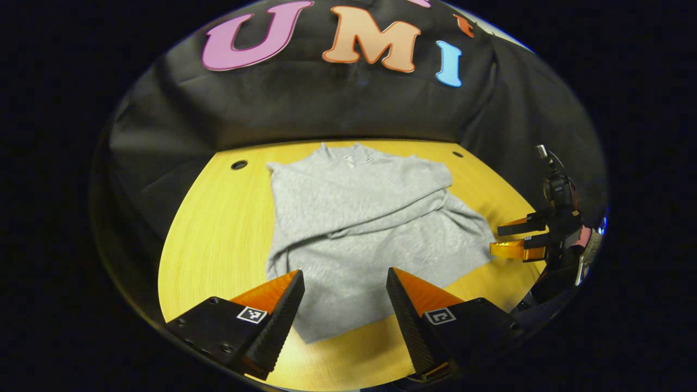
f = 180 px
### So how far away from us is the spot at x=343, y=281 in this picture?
Around 21 centimeters.

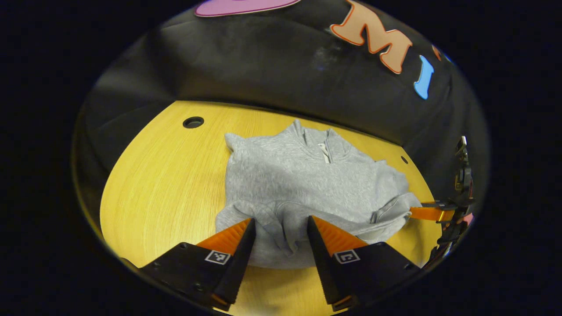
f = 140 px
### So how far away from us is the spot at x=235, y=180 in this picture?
Around 17 centimeters.

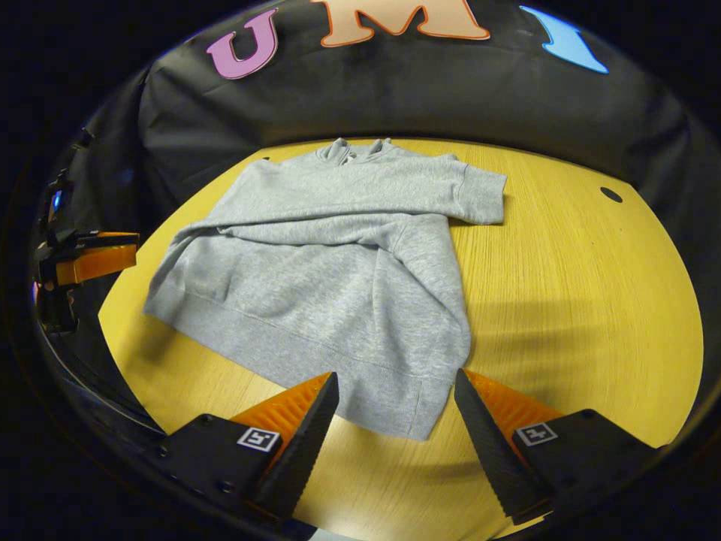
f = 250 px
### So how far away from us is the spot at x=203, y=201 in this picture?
Around 47 centimeters.

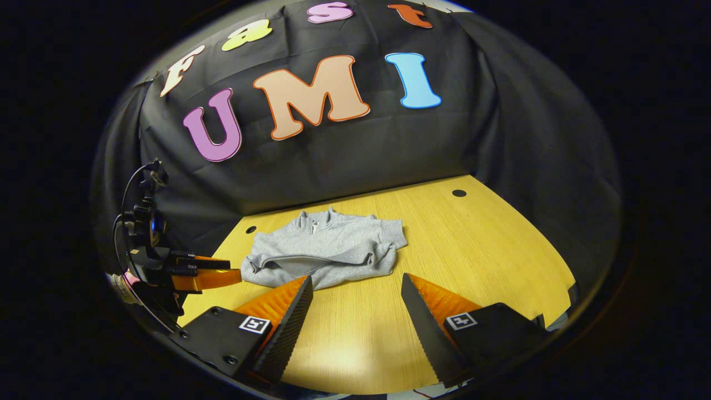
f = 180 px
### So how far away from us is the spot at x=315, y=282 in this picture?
Around 36 centimeters.

